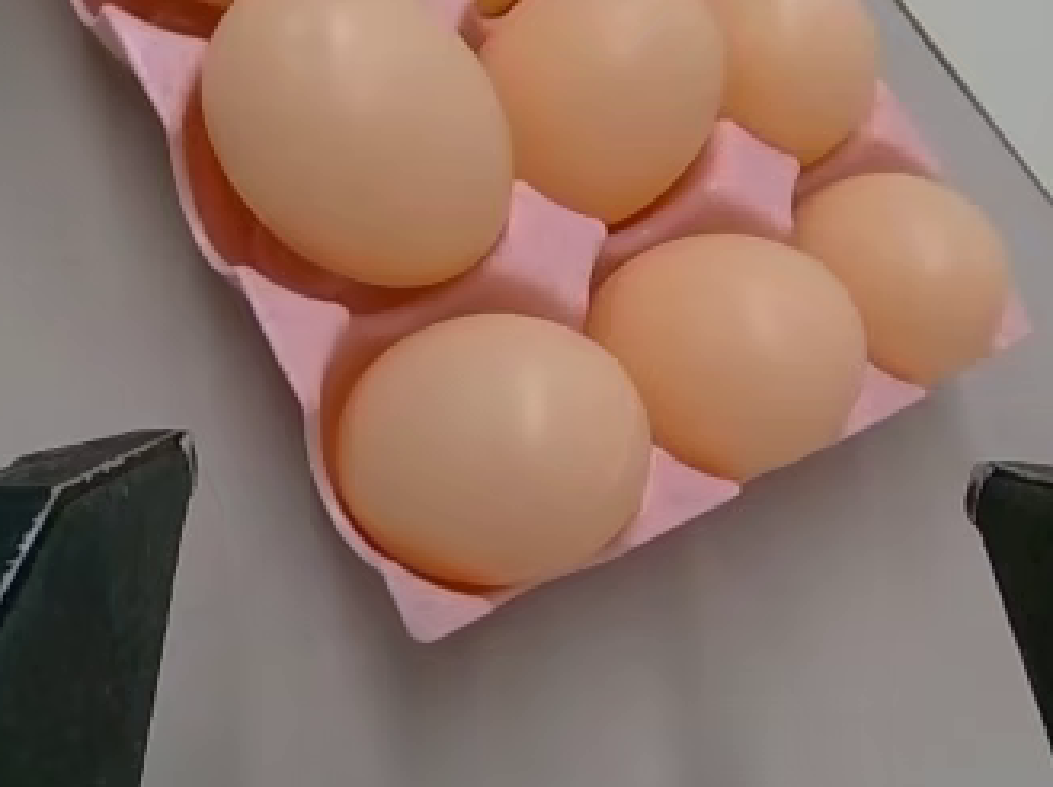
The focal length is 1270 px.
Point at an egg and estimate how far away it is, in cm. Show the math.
Pixel: (356, 123)
Edge pixels: (250, 210), (465, 49)
Size in pixels = sqrt((465 - 250)**2 + (210 - 49)**2) = 269 px
True size ~ 3.9 cm
Depth = focal length * true size / size in pixels = 1270 * 3.9 / 269 = 18.4 cm
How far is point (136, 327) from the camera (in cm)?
20.2
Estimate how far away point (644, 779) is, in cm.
19.5
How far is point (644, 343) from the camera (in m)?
0.19
